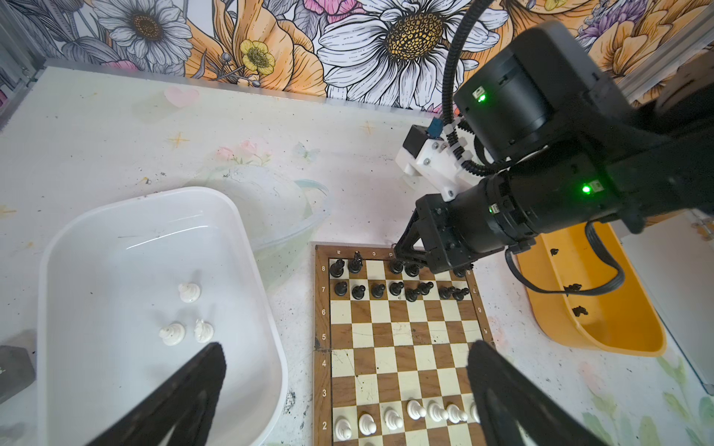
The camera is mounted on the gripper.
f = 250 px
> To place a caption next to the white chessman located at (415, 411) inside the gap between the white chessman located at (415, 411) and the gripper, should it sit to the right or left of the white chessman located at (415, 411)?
Left
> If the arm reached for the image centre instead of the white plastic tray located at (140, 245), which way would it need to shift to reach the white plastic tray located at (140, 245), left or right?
Left
